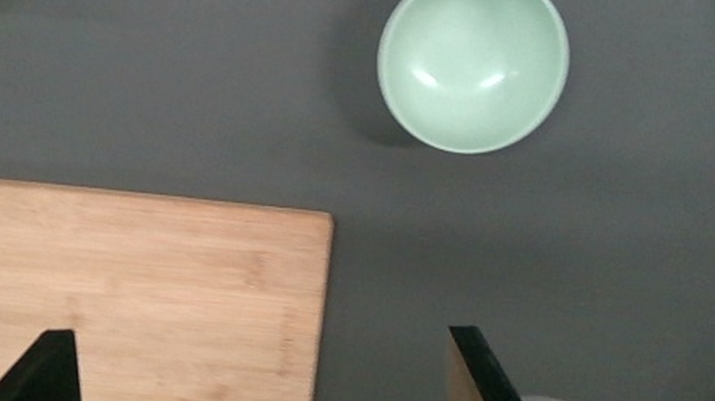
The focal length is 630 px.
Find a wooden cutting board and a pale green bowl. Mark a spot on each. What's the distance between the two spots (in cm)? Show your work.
Wooden cutting board: pixel (189, 297), depth ~ 53.9 cm
Pale green bowl: pixel (473, 49), depth ~ 49.1 cm
Gap across the image ~ 31.0 cm
Depth gap = 53.9 - 49.1 = 4.8 cm
Straight-line distance = sqrt(gap across the image**2 + depth gap**2) = sqrt(31.0**2 + 4.8**2) = 31.4 cm
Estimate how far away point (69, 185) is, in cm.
53.1
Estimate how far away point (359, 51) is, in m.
0.505
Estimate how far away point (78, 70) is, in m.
0.510
